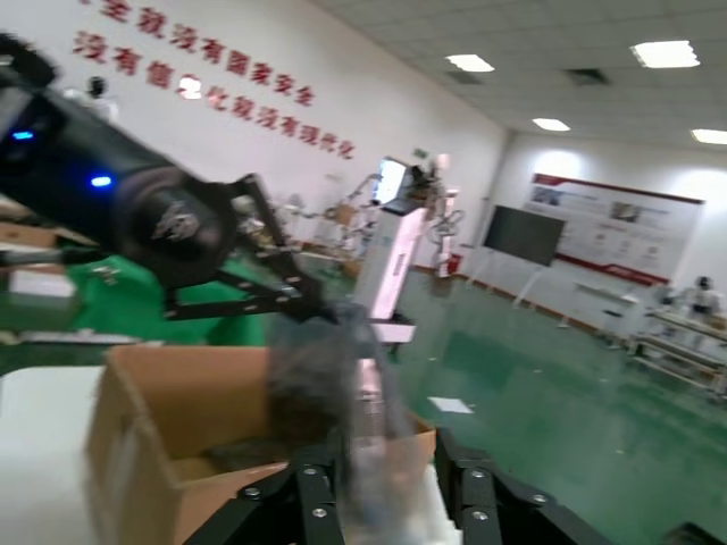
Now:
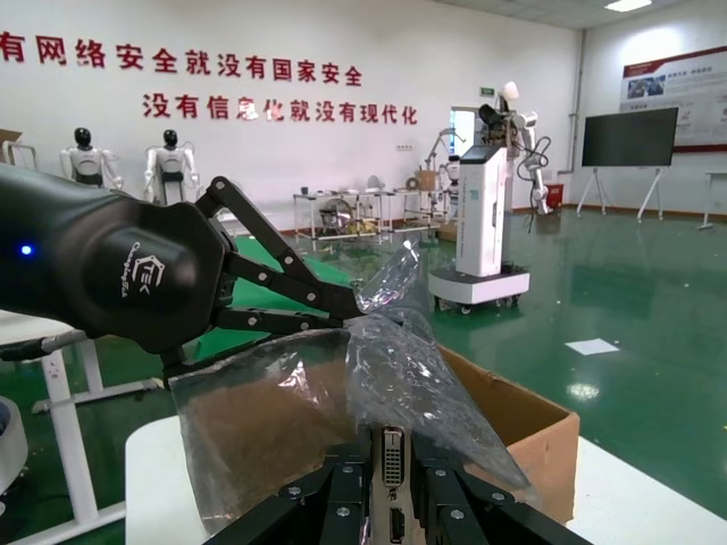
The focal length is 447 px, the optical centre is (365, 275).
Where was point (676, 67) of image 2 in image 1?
[572, 188]
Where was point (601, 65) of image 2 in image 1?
[518, 165]
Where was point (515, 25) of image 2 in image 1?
[459, 106]
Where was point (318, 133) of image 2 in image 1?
[254, 135]
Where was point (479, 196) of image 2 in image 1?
[390, 245]
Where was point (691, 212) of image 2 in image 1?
[555, 312]
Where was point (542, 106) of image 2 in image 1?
[463, 183]
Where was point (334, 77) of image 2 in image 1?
[286, 90]
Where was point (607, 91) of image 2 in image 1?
[517, 188]
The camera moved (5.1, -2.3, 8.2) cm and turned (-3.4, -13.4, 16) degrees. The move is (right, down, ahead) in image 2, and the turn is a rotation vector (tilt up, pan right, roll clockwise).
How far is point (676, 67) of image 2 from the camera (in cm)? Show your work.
Same point in image 1: (572, 188)
Lens distortion: small
Corrected for the turn = (572, 188) rotated by (3.4, 13.4, -16) degrees = (677, 66)
Parallax in x = 677 - 676 = 1 px, too small to triangulate
Depth by eye ~ 585.4 cm
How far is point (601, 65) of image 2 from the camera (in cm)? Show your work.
Same point in image 1: (518, 165)
Lens distortion: small
Corrected for the turn = (518, 165) rotated by (3.4, 13.4, -16) degrees = (603, 64)
Parallax in x = 603 - 601 = 2 px, too small to triangulate
Depth by eye ~ 664.9 cm
